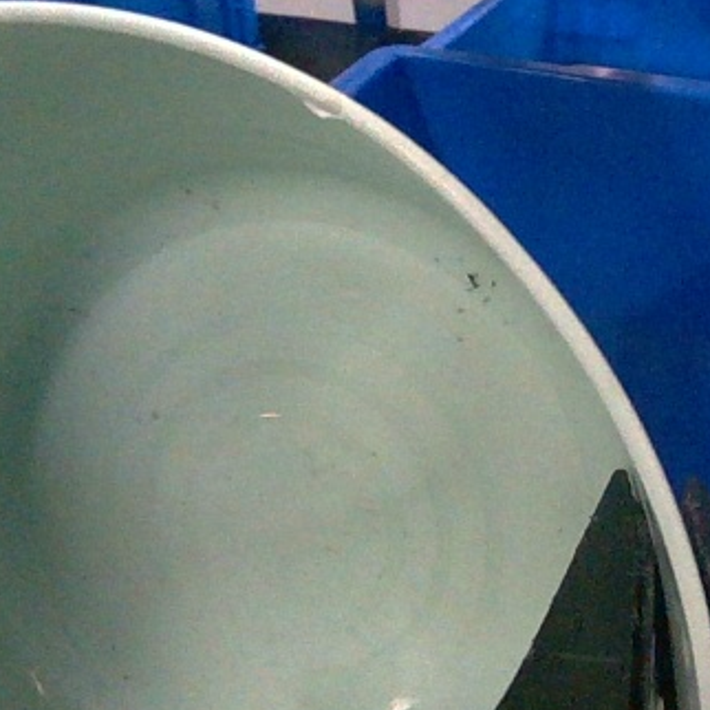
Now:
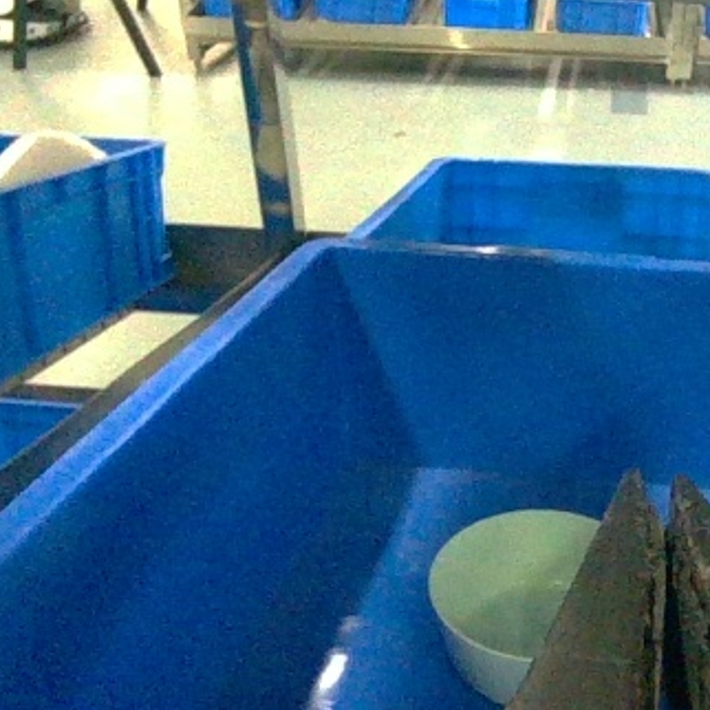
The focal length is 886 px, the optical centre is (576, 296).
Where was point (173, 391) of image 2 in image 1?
hidden
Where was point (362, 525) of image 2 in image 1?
hidden
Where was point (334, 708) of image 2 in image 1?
hidden
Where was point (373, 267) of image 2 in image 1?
[448, 82]
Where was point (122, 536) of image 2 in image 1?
hidden
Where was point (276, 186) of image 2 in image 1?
out of view
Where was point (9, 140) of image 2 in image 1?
out of view
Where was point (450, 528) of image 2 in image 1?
hidden
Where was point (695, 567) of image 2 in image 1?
on the gripper
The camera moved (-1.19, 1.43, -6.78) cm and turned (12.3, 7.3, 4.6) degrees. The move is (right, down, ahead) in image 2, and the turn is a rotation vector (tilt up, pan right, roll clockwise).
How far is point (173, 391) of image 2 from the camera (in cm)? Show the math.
Match in image 1: hidden, so can't triangulate
Depth by eye: about 39.1 cm
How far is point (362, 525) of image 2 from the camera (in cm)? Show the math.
Match in image 1: hidden, so can't triangulate
Depth by eye: about 58.6 cm
